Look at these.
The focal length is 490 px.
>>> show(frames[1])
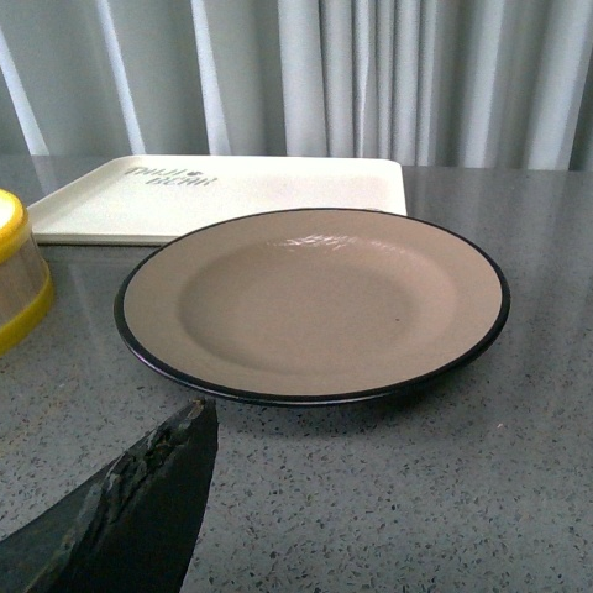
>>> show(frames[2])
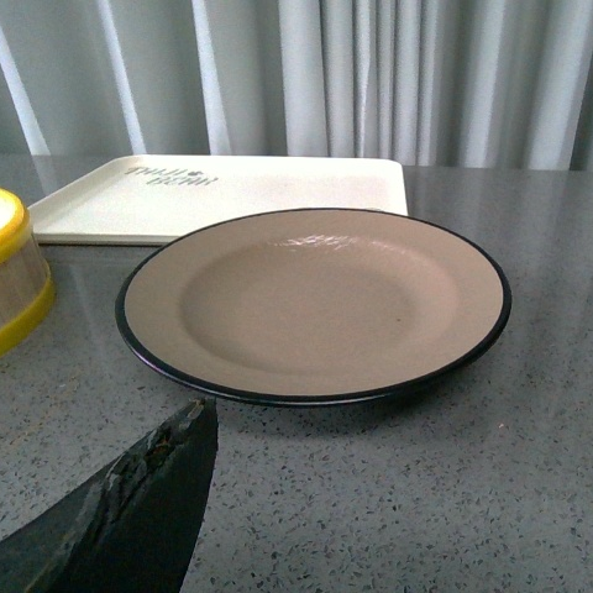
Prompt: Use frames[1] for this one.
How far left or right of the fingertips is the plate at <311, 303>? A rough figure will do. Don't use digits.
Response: Left: four centimetres

